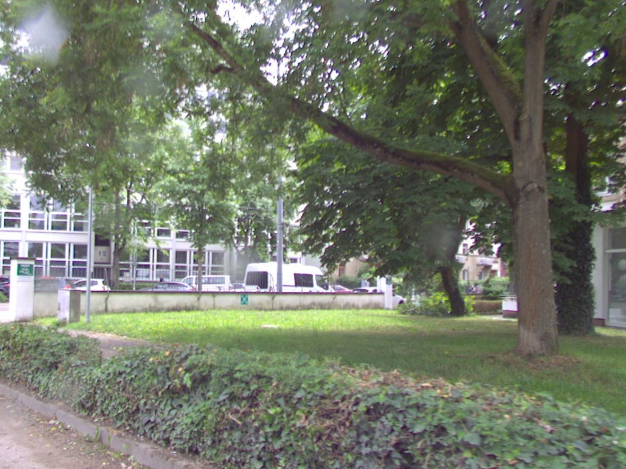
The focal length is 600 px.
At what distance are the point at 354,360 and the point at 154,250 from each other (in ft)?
151

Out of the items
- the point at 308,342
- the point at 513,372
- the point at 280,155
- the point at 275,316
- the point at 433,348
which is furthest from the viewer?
the point at 275,316

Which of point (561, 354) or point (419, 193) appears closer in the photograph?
point (561, 354)

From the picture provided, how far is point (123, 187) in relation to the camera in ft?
44.4

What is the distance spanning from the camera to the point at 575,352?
30.4 feet

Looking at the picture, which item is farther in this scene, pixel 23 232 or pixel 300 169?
pixel 23 232

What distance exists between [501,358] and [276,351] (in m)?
3.35

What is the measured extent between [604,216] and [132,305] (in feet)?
43.7

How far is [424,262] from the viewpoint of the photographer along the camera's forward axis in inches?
517

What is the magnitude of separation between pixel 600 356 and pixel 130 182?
967 centimetres

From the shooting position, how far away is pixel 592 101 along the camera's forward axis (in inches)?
535

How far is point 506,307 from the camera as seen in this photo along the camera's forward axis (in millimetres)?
32319

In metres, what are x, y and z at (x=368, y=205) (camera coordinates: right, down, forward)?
(1.14, -0.61, 13.49)

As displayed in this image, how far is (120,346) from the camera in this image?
35.3ft

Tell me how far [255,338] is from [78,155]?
16.3 feet

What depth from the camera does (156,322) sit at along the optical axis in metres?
16.6

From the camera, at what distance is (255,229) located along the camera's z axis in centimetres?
4996

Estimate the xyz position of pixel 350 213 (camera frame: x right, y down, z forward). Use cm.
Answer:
(78, -44, 1385)

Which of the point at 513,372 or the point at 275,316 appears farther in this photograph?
the point at 275,316

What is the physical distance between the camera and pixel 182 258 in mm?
63027

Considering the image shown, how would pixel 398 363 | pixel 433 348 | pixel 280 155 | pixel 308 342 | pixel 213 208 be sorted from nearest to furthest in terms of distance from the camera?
pixel 398 363 → pixel 433 348 → pixel 308 342 → pixel 280 155 → pixel 213 208

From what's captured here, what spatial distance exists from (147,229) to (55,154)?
145 feet

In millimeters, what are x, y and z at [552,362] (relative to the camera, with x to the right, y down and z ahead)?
(3122, 1671, 8740)
